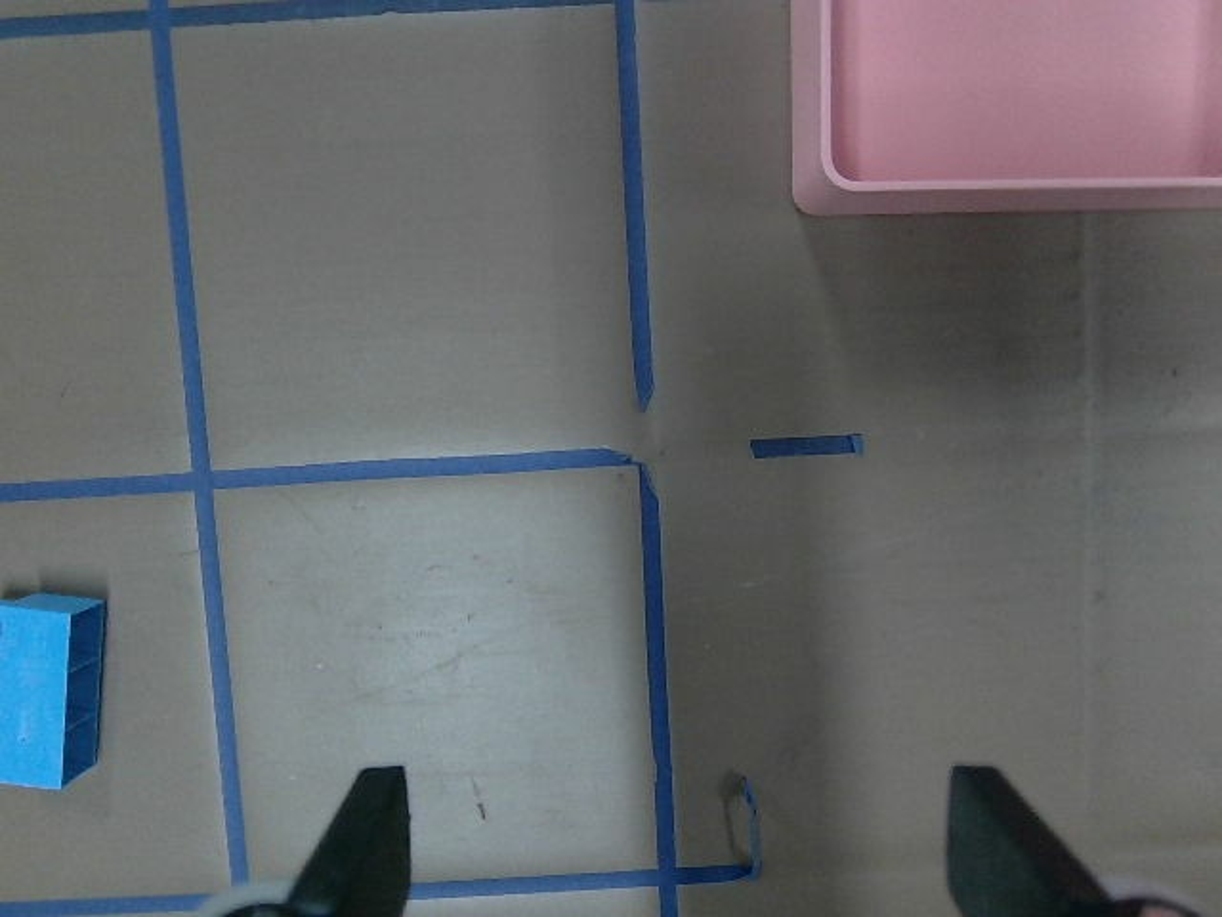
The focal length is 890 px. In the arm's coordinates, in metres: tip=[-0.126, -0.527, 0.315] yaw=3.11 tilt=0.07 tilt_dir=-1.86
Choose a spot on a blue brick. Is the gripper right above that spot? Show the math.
Blue brick: at (52, 635)
Going straight down, the gripper lands at: (634, 541)
Offset right in the picture ≈ -0.300 m
Offset up in the picture ≈ -0.037 m
Picture right, in the arm's axes = (cos(yaw), sin(yaw)) = (cos(3.11), sin(3.11)) = (-1.000, 0.032)
Picture up, in the arm's axes = (-sin(yaw), cos(yaw)) = (-0.032, -1.000)
Move = offset right · picture right + offset up · picture up = -0.300 · (-1.000, 0.032) + (-0.037) · (-0.032, -1.000) = (0.301, 0.027) m
Goal = tip + move = (-0.126, -0.527) + (0.301, 0.027) = (0.175, -0.500) m
Length of the move = √(0.301² + 0.027²) = 0.302 m
Lined up (within 0.02 m)? 0.302 ≥ 0.02, so no
